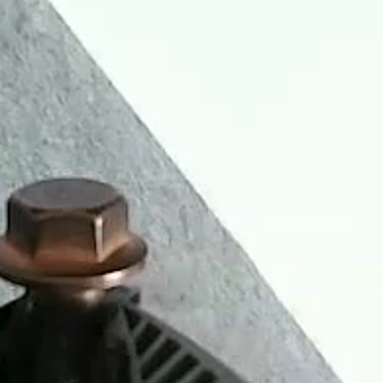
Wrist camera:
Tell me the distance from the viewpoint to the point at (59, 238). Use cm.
11.4 cm.

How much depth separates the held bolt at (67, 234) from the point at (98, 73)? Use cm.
38.1 cm.

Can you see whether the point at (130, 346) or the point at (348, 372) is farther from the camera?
The point at (348, 372).

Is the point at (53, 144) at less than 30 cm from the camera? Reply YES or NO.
NO.

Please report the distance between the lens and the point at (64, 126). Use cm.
42.7 cm.

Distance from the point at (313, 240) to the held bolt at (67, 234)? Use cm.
49.6 cm.

